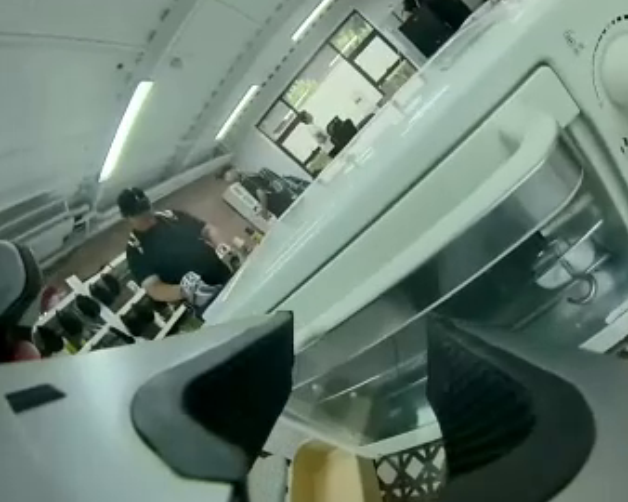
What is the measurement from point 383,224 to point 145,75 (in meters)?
3.13

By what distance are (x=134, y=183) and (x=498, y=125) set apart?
476.2 cm

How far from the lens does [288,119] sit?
4.06 meters

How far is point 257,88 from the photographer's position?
3.91 meters

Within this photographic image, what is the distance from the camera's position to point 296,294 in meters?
0.17

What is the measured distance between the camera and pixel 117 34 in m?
1.68

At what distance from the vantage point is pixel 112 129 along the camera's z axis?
2646 millimetres

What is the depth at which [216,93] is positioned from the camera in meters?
3.94

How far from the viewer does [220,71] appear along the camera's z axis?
3.55m

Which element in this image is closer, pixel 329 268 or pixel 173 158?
pixel 329 268

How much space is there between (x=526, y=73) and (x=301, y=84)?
4497mm

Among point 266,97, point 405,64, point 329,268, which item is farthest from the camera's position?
point 266,97

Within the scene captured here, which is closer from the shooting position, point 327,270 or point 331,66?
point 327,270

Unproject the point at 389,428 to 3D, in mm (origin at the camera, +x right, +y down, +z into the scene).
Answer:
(83, 219, 323)

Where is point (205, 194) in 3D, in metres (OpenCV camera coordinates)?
(-1.807, -0.871, 4.486)

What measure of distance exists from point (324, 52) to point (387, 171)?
454.8cm

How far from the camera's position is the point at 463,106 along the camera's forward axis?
0.309ft

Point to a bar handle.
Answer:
(502, 183)
